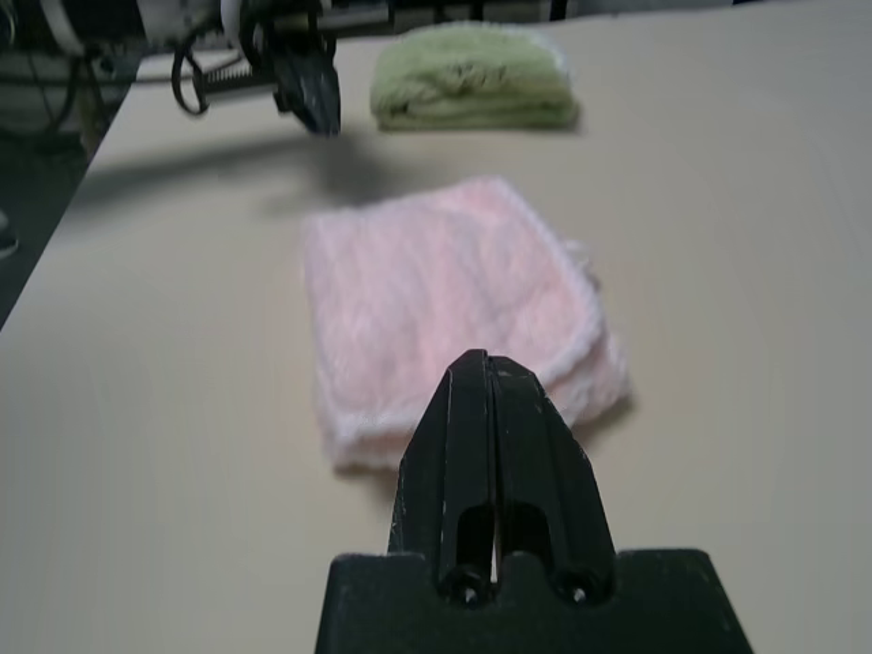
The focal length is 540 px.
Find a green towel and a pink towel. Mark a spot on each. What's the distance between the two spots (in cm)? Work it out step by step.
Green towel: at (470, 74), depth ~ 40.8 cm
Pink towel: at (425, 278), depth ~ 22.3 cm
Offset in the image plane ~ 17.6 cm
Depth offset = 40.8 - 22.3 = 18.5 cm
Total distance = sqrt(offset in the image plane**2 + depth offset**2) = sqrt(17.6**2 + 18.5**2) = 25.5 cm
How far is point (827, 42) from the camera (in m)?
0.64
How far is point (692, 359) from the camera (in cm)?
24.4
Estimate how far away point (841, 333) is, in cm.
26.0
